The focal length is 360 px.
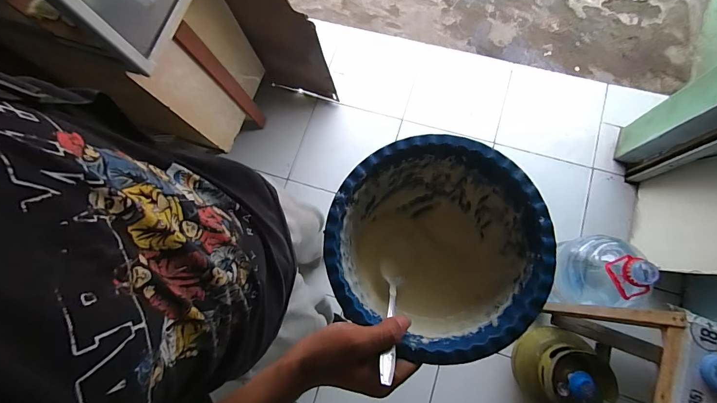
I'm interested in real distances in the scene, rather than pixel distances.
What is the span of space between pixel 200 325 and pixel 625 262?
3.539 ft

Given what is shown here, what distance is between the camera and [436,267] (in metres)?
0.439

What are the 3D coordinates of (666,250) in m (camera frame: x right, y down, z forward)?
(1.056, 0.167, 1.222)

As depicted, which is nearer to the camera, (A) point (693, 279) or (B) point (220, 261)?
(B) point (220, 261)

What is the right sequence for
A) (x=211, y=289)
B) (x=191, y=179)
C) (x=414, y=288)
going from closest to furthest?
(x=211, y=289), (x=191, y=179), (x=414, y=288)

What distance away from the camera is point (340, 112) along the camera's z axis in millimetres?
1588

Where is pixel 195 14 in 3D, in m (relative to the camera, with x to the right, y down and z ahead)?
(-0.446, -0.510, 0.961)

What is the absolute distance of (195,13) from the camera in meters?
0.957

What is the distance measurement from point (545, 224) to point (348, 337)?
0.741ft

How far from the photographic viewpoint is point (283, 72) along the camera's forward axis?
1470 millimetres

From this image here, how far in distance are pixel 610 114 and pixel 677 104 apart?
30.4cm

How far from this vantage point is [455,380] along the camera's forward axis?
130.5 cm

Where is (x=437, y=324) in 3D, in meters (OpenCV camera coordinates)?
(0.088, 0.136, 0.402)

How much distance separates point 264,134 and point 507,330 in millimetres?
1449

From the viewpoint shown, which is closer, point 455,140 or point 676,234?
point 455,140

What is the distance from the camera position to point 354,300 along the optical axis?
0.378 m

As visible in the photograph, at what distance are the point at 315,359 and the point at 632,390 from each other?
1.426m

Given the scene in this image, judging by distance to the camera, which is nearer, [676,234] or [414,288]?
[414,288]

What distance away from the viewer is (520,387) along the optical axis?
1.201 meters

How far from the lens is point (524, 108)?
1592mm

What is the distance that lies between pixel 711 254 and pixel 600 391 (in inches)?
21.73

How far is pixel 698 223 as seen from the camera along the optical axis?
1161 millimetres

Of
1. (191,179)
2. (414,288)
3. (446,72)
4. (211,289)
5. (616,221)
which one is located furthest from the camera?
(446,72)
